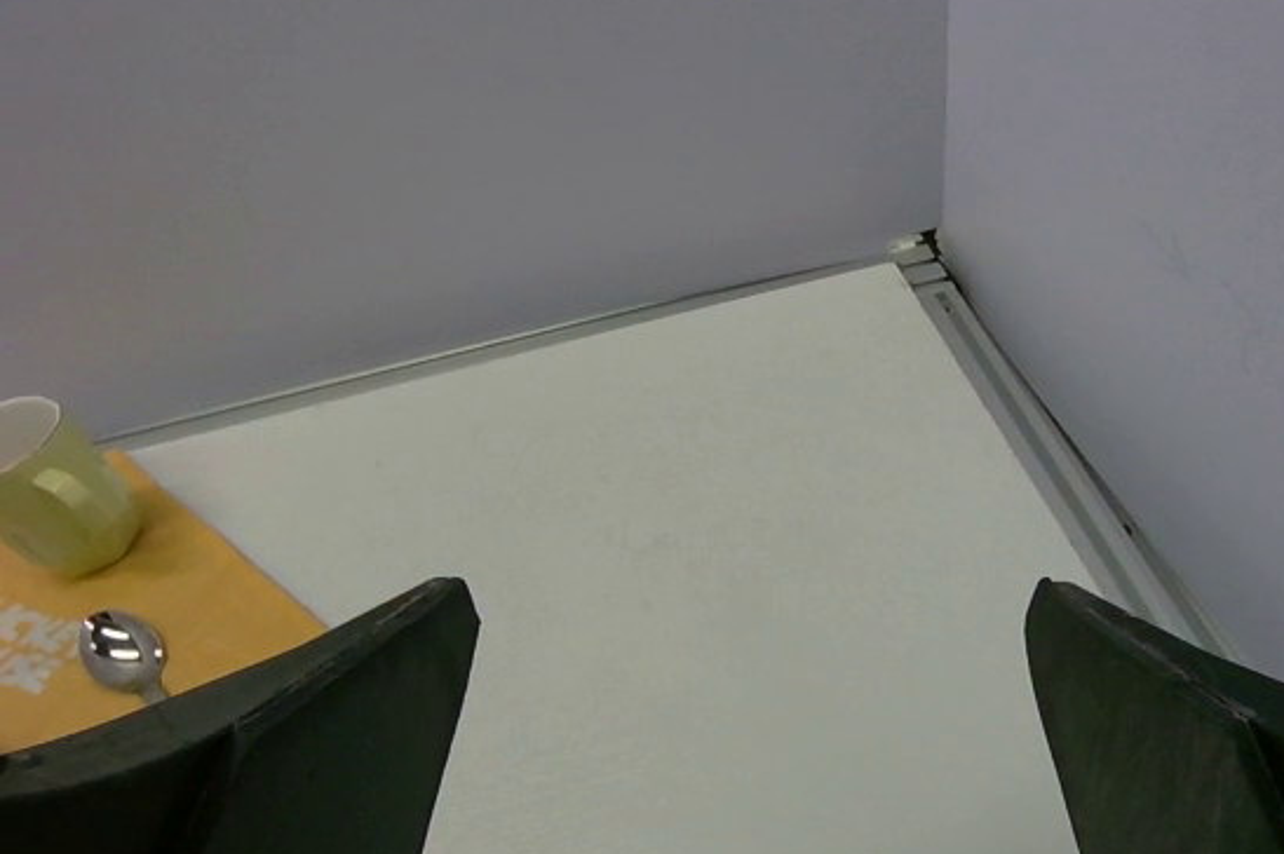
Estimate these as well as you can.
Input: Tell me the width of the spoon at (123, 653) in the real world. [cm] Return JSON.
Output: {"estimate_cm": 5.3}
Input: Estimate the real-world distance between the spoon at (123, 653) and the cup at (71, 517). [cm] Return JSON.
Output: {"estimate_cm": 10.3}
